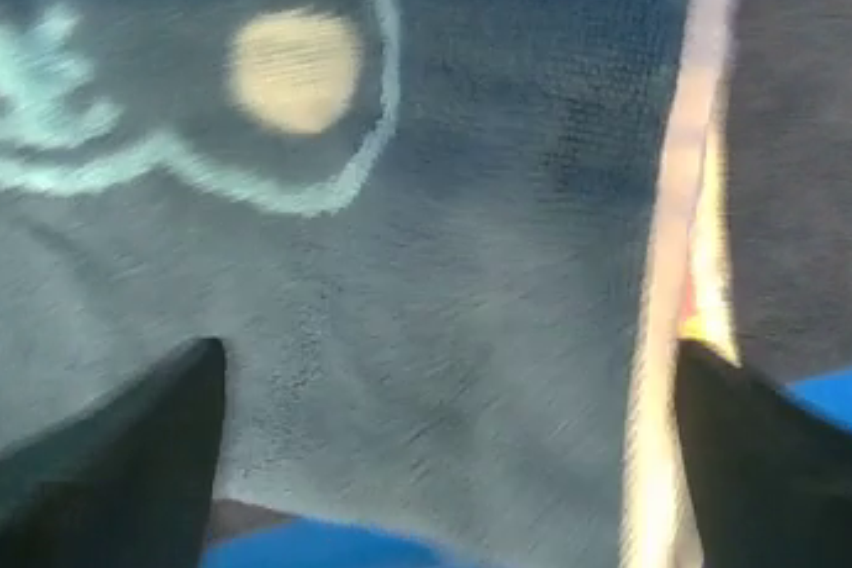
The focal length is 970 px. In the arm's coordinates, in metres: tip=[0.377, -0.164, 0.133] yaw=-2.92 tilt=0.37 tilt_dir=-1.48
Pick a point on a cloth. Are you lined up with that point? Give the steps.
Cloth: at (381, 149)
Spot straight below the gripper: (439, 237)
Error right in the picture ~ -0.010 m
Error up in the picture ~ 0.015 m
Picture right, in the arm's axes = (cos(yaw), sin(yaw)) = (cos(-2.92), sin(-2.92)) = (-0.976, -0.220)
Picture up, in the arm's axes = (-sin(yaw), cos(yaw)) = (0.220, -0.976)
Move = error right * picture right + error up * picture up = -0.010 * (-0.976, -0.220) + 0.015 * (0.220, -0.976) = (0.013, -0.012) m
Goal = tip + move = (0.377, -0.164) + (0.013, -0.012) = (0.390, -0.176) m
Distance to move = sqrt(0.013**2 + (-0.012)**2) = 0.018 m
Lined up (within 0.02 m)? 0.018 < 0.02, so yes
